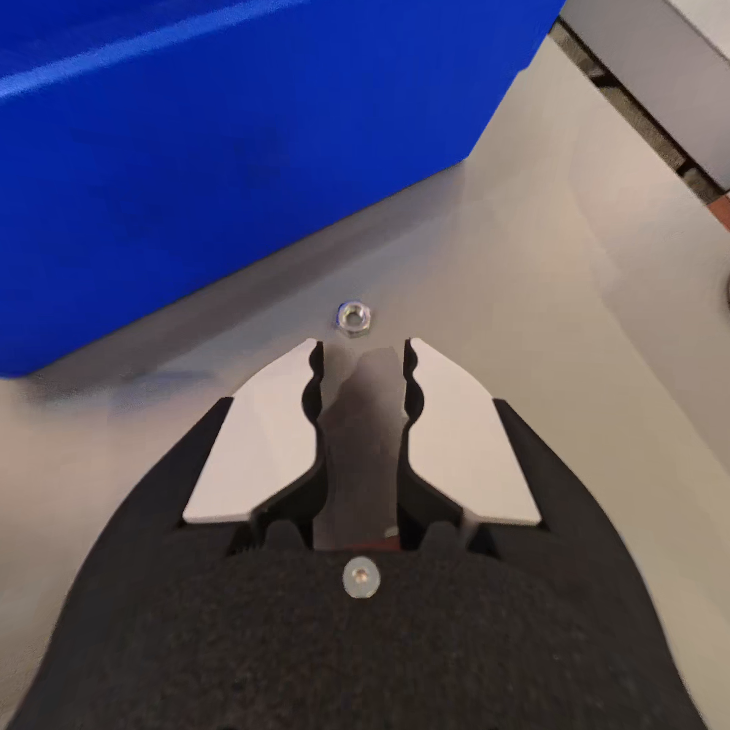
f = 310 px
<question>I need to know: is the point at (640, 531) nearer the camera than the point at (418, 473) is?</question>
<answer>No</answer>
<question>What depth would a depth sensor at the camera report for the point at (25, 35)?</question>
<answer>Roughly 17.6 cm</answer>
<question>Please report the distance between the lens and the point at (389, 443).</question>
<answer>Roughly 14.8 cm</answer>
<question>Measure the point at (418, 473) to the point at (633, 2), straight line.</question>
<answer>Roughly 39.6 cm</answer>
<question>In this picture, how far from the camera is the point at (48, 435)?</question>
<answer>Roughly 13.6 cm</answer>
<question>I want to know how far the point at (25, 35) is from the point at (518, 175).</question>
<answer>Roughly 30.0 cm</answer>
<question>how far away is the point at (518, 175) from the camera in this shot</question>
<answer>Roughly 19.1 cm</answer>
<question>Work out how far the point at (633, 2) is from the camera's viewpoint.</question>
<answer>Roughly 23.5 cm</answer>
